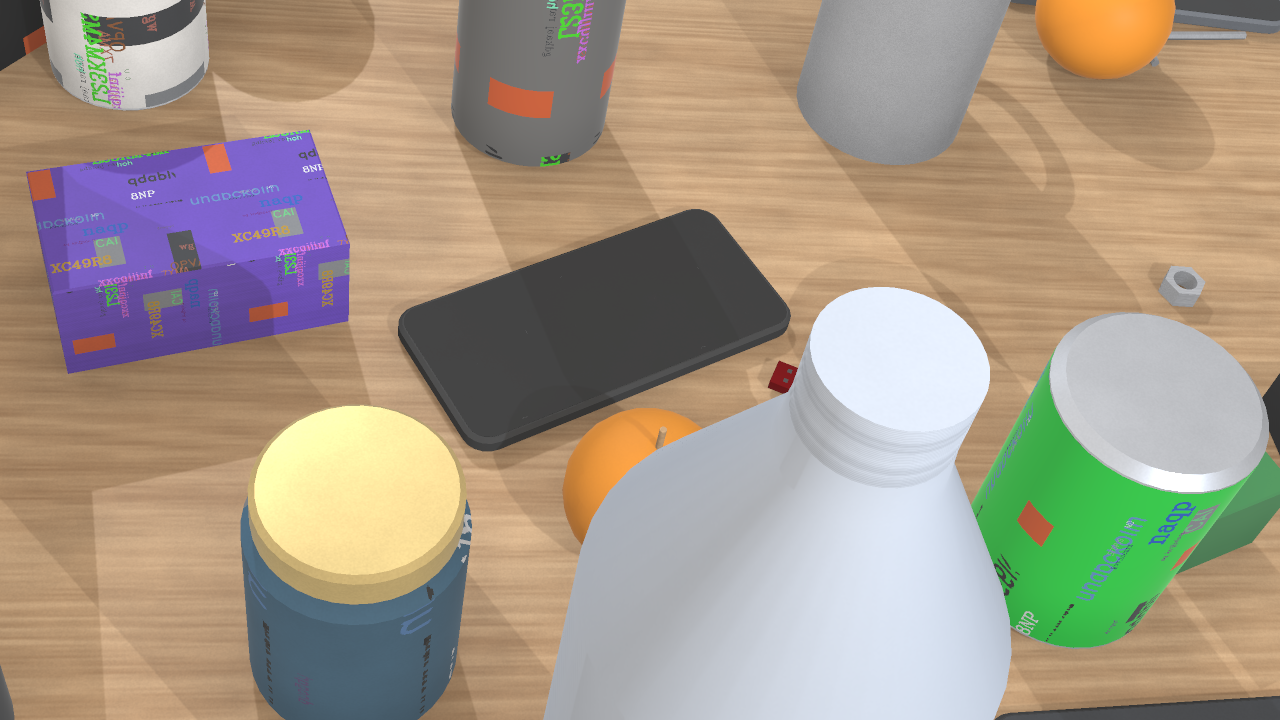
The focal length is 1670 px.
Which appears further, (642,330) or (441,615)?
(642,330)

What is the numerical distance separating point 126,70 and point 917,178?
1.131 feet

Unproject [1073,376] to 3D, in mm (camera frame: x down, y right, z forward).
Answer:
(5, 141, 546)

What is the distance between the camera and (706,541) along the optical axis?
0.298 metres

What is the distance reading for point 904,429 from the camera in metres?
0.263

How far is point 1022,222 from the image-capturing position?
2.450 feet

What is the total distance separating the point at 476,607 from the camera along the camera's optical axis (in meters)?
0.586

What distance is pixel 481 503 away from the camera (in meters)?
0.613

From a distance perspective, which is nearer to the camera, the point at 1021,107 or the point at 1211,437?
the point at 1211,437

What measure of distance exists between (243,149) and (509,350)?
5.02 inches

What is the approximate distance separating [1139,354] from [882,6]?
212mm

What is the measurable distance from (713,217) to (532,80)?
97mm

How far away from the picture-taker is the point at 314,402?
630mm

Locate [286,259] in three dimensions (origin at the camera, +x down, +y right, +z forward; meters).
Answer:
(-0.037, -0.130, 0.615)

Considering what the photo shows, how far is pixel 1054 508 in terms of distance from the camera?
0.558m

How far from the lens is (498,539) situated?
23.81 inches

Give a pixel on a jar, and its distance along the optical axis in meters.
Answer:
(355, 565), 0.473 meters

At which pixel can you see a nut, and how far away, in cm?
(1184, 280), 73.4 cm

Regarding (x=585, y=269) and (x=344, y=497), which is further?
(x=585, y=269)
